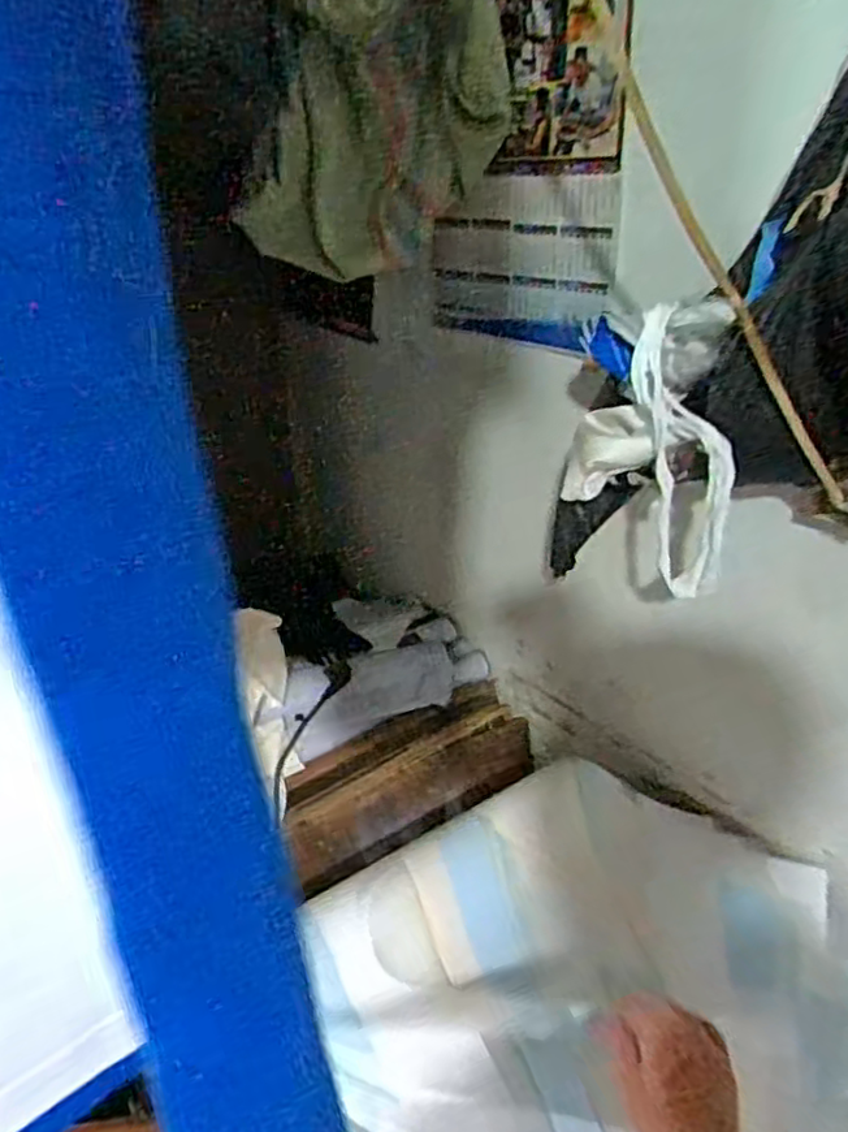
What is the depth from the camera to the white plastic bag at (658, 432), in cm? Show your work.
Edges: (726, 302), (669, 593)
Real size parallel to the image plane ≈ 27.4 cm
Apparent size = √((726 − 669)² + (593 − 302)²) = 297 px
Focal length ≈ 830 px
Distance from the camera = focal length × real size / apparent size = 830 × 27.4 / 297 = 76.6 cm
